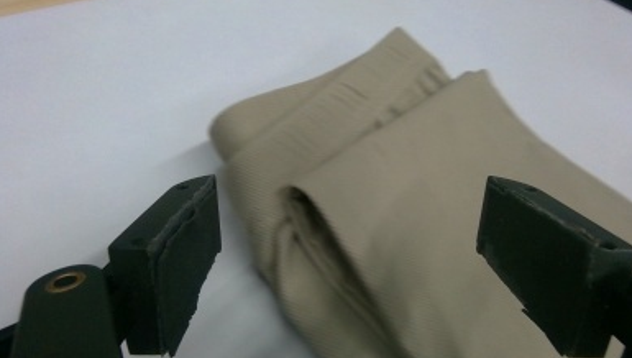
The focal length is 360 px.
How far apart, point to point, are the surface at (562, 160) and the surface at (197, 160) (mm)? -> Looks like 188 millimeters.
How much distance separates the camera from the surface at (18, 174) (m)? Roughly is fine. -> Around 0.14 meters.
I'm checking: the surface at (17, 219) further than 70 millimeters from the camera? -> Yep
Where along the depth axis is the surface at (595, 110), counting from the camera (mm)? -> The camera is 232 millimeters from the surface at (595, 110).
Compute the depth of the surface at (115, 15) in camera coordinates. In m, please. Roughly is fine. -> 0.21 meters or so.
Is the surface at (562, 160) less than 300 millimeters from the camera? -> Yep
